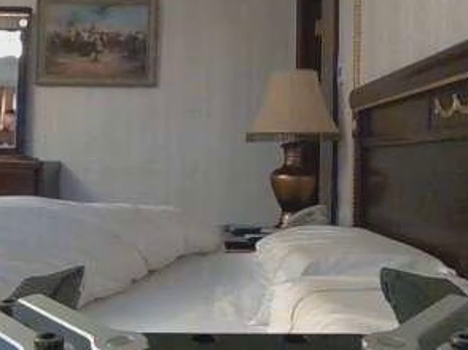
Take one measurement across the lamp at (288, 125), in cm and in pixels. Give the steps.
Actual size: about 57.0 cm
Opposite edges: (270, 75), (314, 194)
Size in the image = sqrt((314 - 270)^2 + (194 - 75)^2) = 127 px
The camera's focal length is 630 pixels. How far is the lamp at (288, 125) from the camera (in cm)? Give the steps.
Distance from the camera = focal length * actual size / size in the image = 630 * 57.0 / 127 = 282.8 cm
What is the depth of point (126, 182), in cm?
403.5
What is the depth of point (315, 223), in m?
2.405
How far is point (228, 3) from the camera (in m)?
4.100
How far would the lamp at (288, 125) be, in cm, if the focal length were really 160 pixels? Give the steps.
Distance from the camera = focal length * actual size / size in the image = 160 * 57.0 / 127 = 71.8 cm
